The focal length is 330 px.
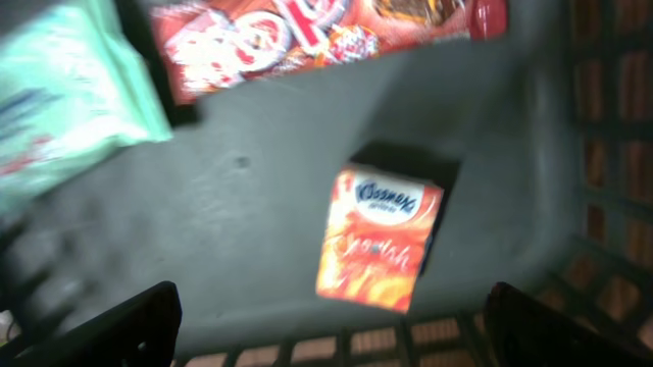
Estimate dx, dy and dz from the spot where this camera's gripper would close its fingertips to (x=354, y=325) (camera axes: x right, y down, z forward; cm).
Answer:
(1.7, 5.4, 10.9)

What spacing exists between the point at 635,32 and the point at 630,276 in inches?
4.12

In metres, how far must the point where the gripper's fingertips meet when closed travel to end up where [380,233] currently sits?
0.08

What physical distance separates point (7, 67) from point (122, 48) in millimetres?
63

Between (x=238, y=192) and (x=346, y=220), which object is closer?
(x=346, y=220)

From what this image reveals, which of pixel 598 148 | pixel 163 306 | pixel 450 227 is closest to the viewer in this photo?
pixel 163 306

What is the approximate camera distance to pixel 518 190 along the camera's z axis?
0.611 ft

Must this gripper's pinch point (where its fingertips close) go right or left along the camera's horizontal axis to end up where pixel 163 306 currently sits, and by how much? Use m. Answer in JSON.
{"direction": "left", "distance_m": 0.043}

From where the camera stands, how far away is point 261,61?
0.16 meters

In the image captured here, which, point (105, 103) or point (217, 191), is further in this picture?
point (217, 191)

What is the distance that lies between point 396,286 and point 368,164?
68 millimetres

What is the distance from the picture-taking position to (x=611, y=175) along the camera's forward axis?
152 millimetres

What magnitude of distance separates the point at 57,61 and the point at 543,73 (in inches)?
9.72

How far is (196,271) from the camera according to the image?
21.6cm

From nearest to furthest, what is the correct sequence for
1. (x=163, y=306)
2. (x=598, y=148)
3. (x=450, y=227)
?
(x=163, y=306), (x=598, y=148), (x=450, y=227)

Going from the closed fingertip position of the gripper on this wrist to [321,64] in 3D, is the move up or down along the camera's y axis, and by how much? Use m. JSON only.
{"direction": "up", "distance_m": 0.093}

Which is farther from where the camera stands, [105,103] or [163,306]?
[105,103]

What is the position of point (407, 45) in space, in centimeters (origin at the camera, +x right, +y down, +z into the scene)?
(3.9, -6.9, 16.3)

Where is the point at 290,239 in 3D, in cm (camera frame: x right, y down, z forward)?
(-2.4, 3.4, 20.4)

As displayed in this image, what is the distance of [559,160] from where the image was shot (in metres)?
0.18

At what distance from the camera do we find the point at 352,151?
188 mm

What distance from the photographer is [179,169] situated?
0.20 meters

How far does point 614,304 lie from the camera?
15.1 centimetres

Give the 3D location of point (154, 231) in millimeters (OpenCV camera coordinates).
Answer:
(-112, 31, 212)

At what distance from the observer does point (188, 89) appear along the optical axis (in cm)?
17.3

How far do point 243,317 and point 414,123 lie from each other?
0.17 meters

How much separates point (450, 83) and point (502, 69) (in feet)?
0.09
